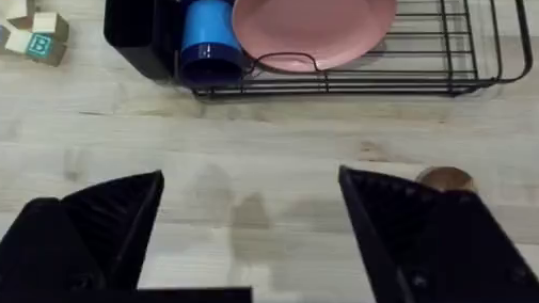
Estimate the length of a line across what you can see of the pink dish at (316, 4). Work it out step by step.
Real size ≈ 17.4 cm
Edges: (233, 12), (395, 12)
Apparent size = 395 − 233 = 162 px
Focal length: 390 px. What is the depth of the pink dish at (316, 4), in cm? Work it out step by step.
Depth = focal length × real size ÷ apparent size = 390 × 17.4 ÷ 162 = 41.9 cm
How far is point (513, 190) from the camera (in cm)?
48.1
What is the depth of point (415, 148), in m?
0.496
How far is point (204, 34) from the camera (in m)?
0.437
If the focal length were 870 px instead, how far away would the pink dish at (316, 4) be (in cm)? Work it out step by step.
Depth = focal length × real size ÷ apparent size = 870 × 17.4 ÷ 162 = 93.4 cm
